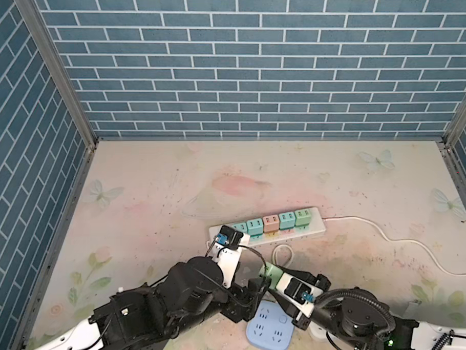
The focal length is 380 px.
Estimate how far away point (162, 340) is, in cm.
50.1
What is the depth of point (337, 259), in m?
0.967
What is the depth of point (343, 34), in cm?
98.4
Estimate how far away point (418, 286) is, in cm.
92.6
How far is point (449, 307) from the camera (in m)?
0.887
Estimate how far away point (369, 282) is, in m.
0.934
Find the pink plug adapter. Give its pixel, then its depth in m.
(271, 223), 0.950 m
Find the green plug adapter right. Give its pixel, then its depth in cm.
(302, 218), 96.6 cm
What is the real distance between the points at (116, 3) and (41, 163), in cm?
45.7
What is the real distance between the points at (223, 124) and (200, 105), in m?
0.100
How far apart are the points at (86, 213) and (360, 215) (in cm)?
77.0
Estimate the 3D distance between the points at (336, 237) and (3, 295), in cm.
80.2
